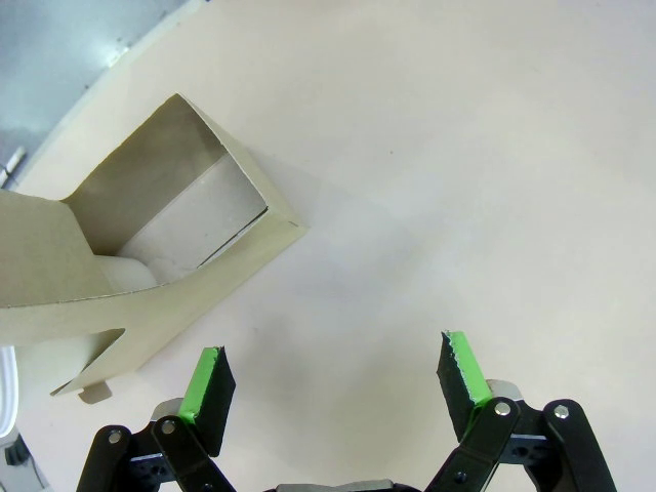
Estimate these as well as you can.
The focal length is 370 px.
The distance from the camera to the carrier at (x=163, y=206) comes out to 26.1 cm.
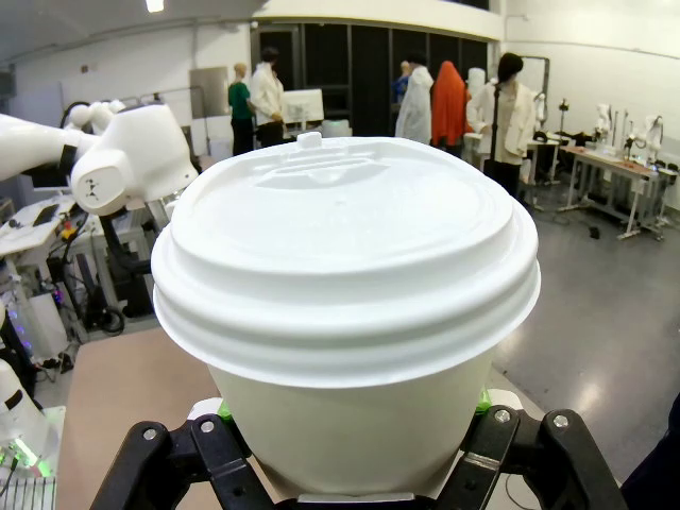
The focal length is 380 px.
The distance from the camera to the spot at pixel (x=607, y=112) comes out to 368.5 cm.
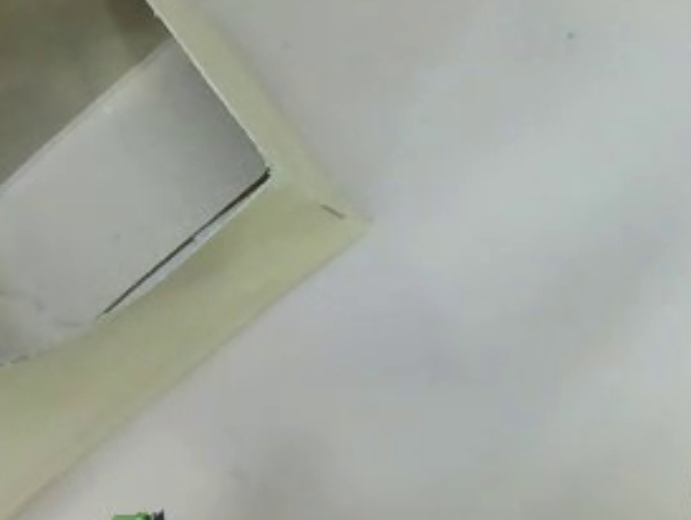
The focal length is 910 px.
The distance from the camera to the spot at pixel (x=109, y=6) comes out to 22.9 cm.
